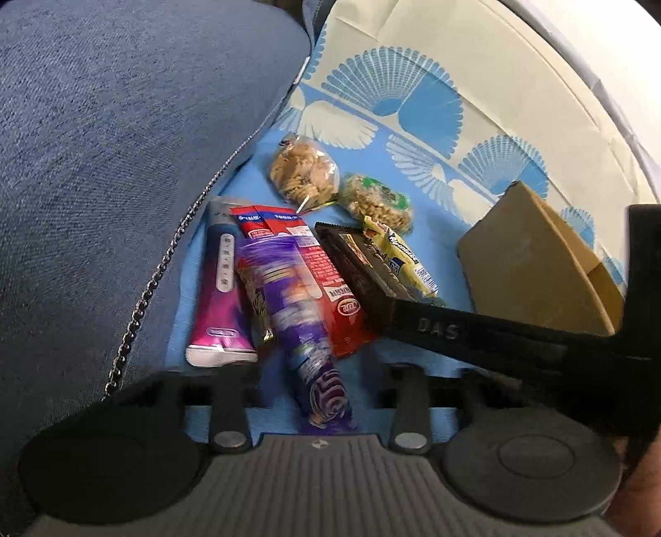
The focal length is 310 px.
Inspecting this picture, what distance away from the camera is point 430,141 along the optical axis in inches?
20.87

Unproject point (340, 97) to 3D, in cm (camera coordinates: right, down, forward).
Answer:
(3.2, -32.4, 48.6)

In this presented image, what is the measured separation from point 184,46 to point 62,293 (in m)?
0.108

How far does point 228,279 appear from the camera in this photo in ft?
0.627

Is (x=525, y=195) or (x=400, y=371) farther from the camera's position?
(x=525, y=195)

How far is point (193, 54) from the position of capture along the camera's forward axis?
100 millimetres

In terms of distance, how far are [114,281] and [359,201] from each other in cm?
25.4

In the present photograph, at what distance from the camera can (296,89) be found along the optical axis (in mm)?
470

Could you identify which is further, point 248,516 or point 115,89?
point 115,89

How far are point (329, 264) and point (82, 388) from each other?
0.194m

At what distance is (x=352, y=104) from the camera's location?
495mm

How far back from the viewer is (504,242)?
1.013 feet

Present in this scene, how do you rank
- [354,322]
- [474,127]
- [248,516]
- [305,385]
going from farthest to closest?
[474,127] > [354,322] > [305,385] > [248,516]

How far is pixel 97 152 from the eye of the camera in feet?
0.204

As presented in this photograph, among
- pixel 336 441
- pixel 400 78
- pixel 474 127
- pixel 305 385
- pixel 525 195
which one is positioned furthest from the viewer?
pixel 474 127

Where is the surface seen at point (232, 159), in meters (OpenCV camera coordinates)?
(-0.078, -0.100, 0.242)

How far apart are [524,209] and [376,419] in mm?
281

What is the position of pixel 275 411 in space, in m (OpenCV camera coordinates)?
(-0.026, 0.075, 0.157)

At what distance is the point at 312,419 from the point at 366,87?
534mm

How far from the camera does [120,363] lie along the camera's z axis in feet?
0.333

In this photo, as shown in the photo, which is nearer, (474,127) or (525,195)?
(525,195)

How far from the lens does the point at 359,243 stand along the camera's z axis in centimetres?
26.7

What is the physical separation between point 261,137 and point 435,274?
27.1 centimetres
